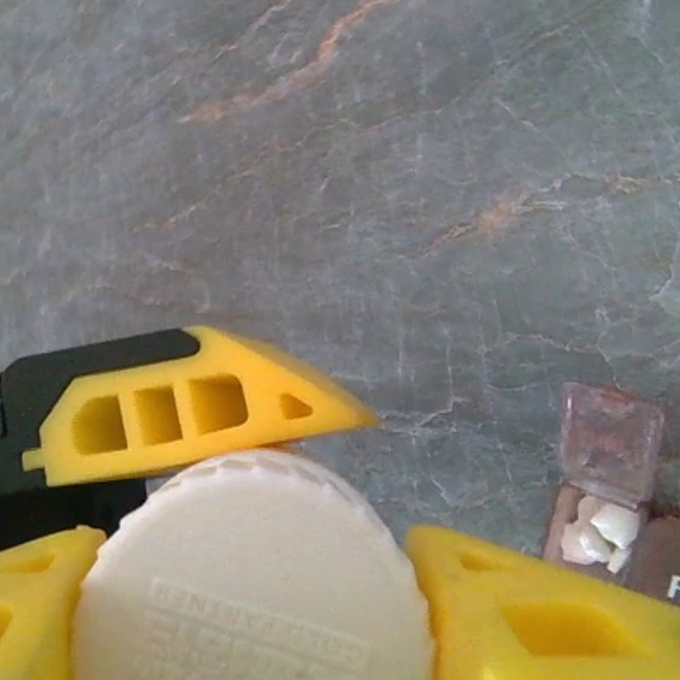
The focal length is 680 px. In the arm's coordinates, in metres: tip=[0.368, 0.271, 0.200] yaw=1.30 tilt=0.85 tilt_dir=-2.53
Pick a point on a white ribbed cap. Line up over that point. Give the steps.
White ribbed cap: at (253, 598)
Spot straight below the gripper: (261, 560)
Gap right in the picture ≈ 0.012 m
Gap up in the picture ≈ 0.002 m
Picture right, in the arm's axes = (cos(yaw), sin(yaw)) = (cos(1.30), sin(1.30)) = (0.267, 0.964)
Picture up, in the arm's axes = (-sin(yaw), cos(yaw)) = (-0.964, 0.267)
Move = gap right × picture right + gap up × picture up = 0.012 × (0.267, 0.964) + 0.002 × (-0.964, 0.267) = (0.001, 0.012) m
Target = tip + move = (0.368, 0.271) + (0.001, 0.012) = (0.369, 0.283) m
Length of the move = √(0.001² + 0.012²) = 0.012 m
Already lined up (within 0.02 m)? 0.012 < 0.02, so yes
